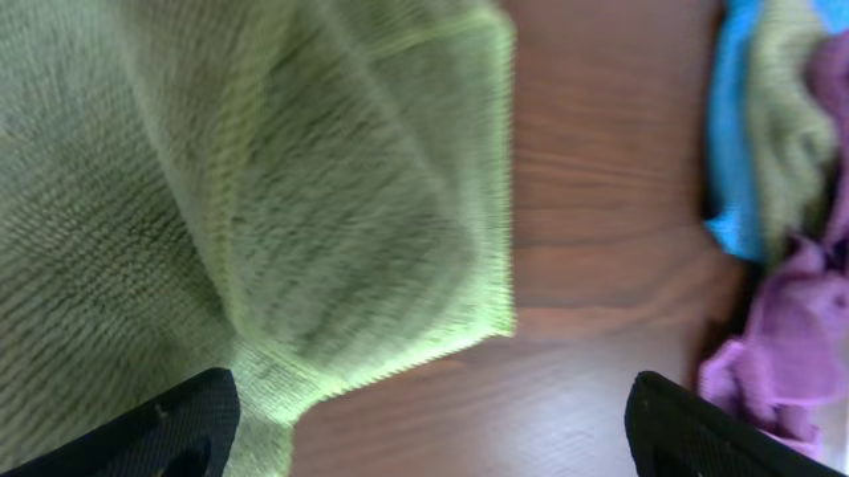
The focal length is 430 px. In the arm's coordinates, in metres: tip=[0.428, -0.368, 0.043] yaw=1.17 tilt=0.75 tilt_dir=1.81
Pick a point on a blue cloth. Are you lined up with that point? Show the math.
Blue cloth: at (735, 224)
Where the gripper would land, going straight down: (364, 360)
Offset right in the picture ≈ 0.274 m
Offset up in the picture ≈ 0.039 m
Picture right, in the arm's axes = (cos(yaw), sin(yaw)) = (cos(1.17), sin(1.17)) = (0.390, 0.921)
Picture up, in the arm's axes = (-sin(yaw), cos(yaw)) = (-0.921, 0.390)
Move = offset right × picture right + offset up × picture up = 0.274 × (0.390, 0.921) + 0.039 × (-0.921, 0.390) = (0.071, 0.268) m
New position = tip + move = (0.428, -0.368) + (0.071, 0.268) = (0.499, -0.100) m
Distance to move = √(0.071² + 0.268²) = 0.277 m
Lined up (within 0.02 m)? 0.277 ≥ 0.02, so no
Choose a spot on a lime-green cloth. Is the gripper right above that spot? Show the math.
Lime-green cloth: at (791, 130)
Where the gripper would land, going straight down: (364, 360)
Offset right in the picture ≈ 0.323 m
Offset up in the picture ≈ 0.104 m
Picture right, in the arm's axes = (cos(yaw), sin(yaw)) = (cos(1.17), sin(1.17)) = (0.390, 0.921)
Picture up, in the arm's axes = (-sin(yaw), cos(yaw)) = (-0.921, 0.390)
Move = offset right × picture right + offset up × picture up = 0.323 × (0.390, 0.921) + 0.104 × (-0.921, 0.390) = (0.030, 0.338) m
New position = tip + move = (0.428, -0.368) + (0.030, 0.338) = (0.458, -0.030) m
Distance to move = √(0.030² + 0.338²) = 0.339 m
Lined up (within 0.02 m)? 0.339 ≥ 0.02, so no
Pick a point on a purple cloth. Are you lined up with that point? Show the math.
Purple cloth: at (774, 375)
Where the gripper would land, going straight down: (364, 360)
Offset right in the picture ≈ 0.310 m
Offset up in the picture ≈ -0.065 m
Picture right, in the arm's axes = (cos(yaw), sin(yaw)) = (cos(1.17), sin(1.17)) = (0.390, 0.921)
Picture up, in the arm's axes = (-sin(yaw), cos(yaw)) = (-0.921, 0.390)
Move = offset right × picture right + offset up × picture up = 0.310 × (0.390, 0.921) + (-0.065) × (-0.921, 0.390) = (0.181, 0.260) m
New position = tip + move = (0.428, -0.368) + (0.181, 0.260) = (0.609, -0.108) m
Distance to move = √(0.181² + 0.260²) = 0.317 m
Lined up (within 0.02 m)? 0.317 ≥ 0.02, so no
